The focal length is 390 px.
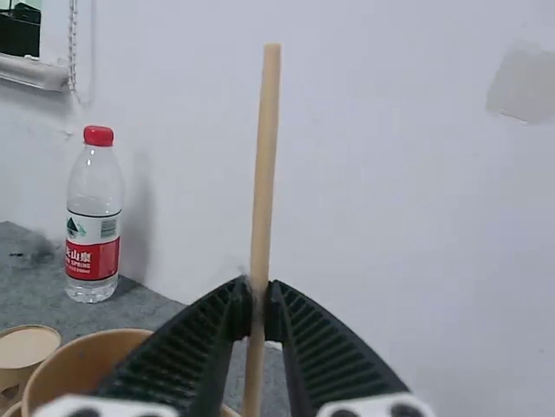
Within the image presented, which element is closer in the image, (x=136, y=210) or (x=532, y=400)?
(x=532, y=400)

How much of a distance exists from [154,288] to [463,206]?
416 millimetres

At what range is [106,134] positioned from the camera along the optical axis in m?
0.471

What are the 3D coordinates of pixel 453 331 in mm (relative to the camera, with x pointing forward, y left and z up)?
(414, -189, -131)

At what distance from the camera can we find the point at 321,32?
16.09 inches

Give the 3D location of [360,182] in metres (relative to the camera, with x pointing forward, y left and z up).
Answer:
(0.423, -0.093, 0.025)

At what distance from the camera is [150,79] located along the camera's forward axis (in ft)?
1.625

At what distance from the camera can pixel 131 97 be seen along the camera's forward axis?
512 millimetres

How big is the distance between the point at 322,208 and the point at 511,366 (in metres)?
0.248

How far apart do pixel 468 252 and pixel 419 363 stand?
0.140 m

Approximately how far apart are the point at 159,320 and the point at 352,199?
0.947ft

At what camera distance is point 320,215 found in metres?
0.449

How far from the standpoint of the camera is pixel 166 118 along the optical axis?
499 millimetres

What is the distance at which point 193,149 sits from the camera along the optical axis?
0.494 metres

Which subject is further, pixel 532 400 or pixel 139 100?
pixel 139 100

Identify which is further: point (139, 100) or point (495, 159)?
point (139, 100)

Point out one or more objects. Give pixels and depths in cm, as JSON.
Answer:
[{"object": "bottle", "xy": [90, 218], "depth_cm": 48.2}]

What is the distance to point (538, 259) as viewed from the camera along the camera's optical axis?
14.35 inches
